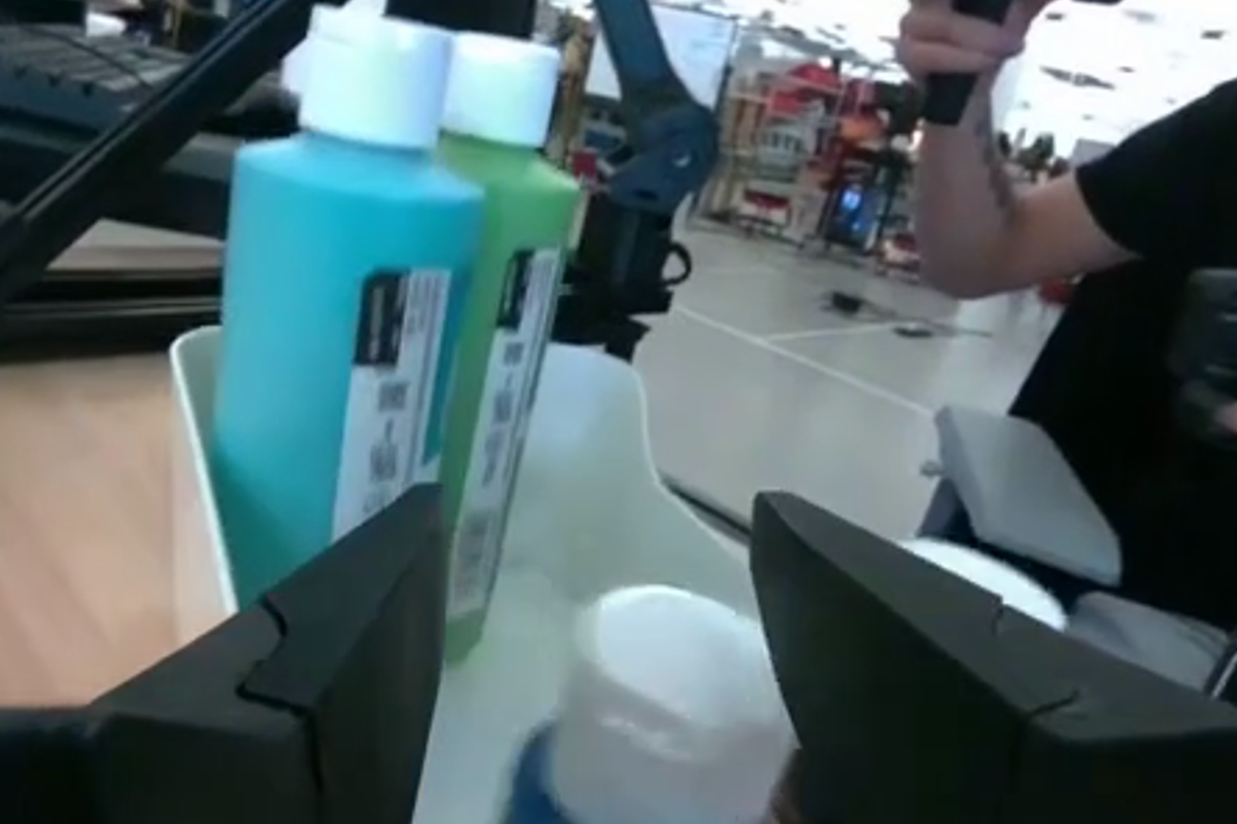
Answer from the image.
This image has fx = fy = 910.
Which object has the greater depth, the blue bottle at 355,218 or the green bottle at 502,68?
=> The green bottle.
What would you say the width of the white cap at 380,57 is?
=> 2.5cm.
How far off is the white cap at 380,57 from whoever took this picture?
=> 16.1cm.
